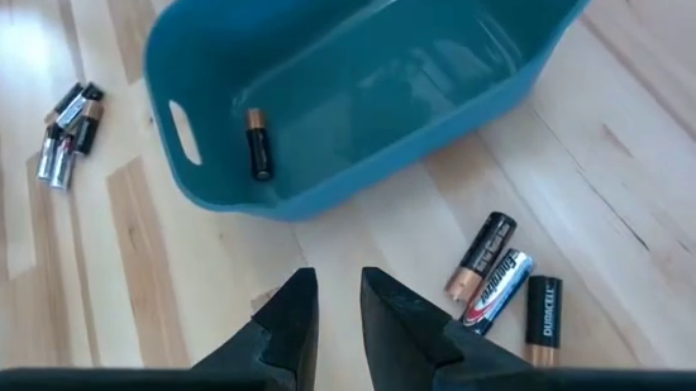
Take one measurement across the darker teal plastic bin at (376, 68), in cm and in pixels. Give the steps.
Physical size ≈ 19.6 cm
Edge pixels: (153, 103), (516, 103)
Size in the image = 516 - 153 = 363 px
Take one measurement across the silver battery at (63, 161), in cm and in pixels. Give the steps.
Physical size ≈ 4.8 cm
Edge pixels: (58, 189), (69, 135)
Size in the image = sqrt((69 - 58)^2 + (189 - 135)^2) = 55 px
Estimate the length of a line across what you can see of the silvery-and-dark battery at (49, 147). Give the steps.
Physical size ≈ 5.1 cm
Edge pixels: (42, 180), (54, 126)
Size in the image = sqrt((54 - 42)^2 + (180 - 126)^2) = 55 px
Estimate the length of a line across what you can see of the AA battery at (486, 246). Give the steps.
Physical size ≈ 4.9 cm
Edge pixels: (454, 300), (505, 216)
Size in the image = sqrt((505 - 454)^2 + (300 - 216)^2) = 98 px
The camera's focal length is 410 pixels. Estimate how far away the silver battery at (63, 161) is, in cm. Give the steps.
Depth = focal length * physical size / size in the image = 410 * 4.8 / 55 = 35.8 cm
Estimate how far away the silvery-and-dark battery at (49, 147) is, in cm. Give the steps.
Depth = focal length * physical size / size in the image = 410 * 5.1 / 55 = 38.0 cm
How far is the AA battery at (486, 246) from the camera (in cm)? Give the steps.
Depth = focal length * physical size / size in the image = 410 * 4.9 / 98 = 20.5 cm
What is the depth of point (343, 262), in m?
0.244
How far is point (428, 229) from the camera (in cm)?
23.0
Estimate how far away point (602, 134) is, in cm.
21.0
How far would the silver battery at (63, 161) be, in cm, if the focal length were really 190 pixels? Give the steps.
Depth = focal length * physical size / size in the image = 190 * 4.8 / 55 = 16.6 cm
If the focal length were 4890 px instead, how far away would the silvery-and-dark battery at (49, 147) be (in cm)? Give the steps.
Depth = focal length * physical size / size in the image = 4890 * 5.1 / 55 = 453.4 cm
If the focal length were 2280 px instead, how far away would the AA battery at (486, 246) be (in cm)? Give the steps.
Depth = focal length * physical size / size in the image = 2280 * 4.9 / 98 = 114.0 cm
